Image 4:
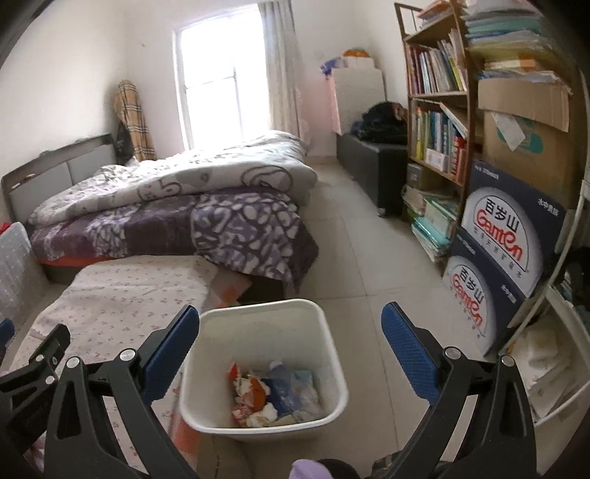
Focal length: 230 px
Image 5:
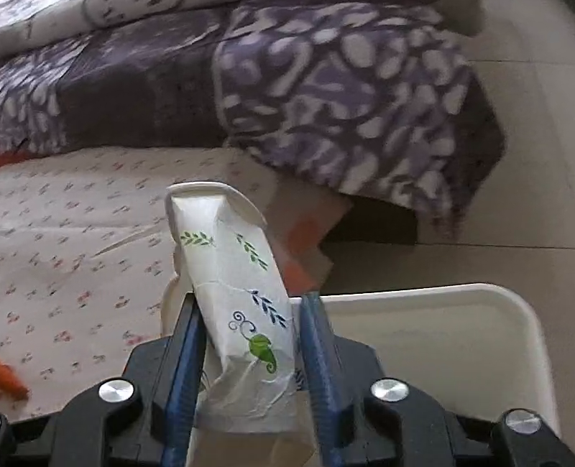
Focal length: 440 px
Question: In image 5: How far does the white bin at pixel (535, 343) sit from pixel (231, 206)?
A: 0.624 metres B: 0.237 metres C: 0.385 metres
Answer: B

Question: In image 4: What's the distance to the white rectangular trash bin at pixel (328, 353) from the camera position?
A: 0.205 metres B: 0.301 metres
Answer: B

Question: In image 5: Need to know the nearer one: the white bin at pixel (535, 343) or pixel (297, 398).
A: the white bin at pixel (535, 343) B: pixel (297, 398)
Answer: B

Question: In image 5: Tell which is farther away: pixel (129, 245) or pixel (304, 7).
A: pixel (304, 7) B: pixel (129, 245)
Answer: A

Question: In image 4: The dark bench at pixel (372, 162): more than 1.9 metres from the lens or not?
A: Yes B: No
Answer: B

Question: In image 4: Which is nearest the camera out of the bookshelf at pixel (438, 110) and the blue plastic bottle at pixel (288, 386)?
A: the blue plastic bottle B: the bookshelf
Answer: A

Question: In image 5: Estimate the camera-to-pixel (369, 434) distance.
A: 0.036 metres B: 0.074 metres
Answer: B

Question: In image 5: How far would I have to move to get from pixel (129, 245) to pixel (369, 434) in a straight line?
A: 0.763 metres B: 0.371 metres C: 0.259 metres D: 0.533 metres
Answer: B

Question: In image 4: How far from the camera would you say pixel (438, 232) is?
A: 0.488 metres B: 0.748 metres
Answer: B

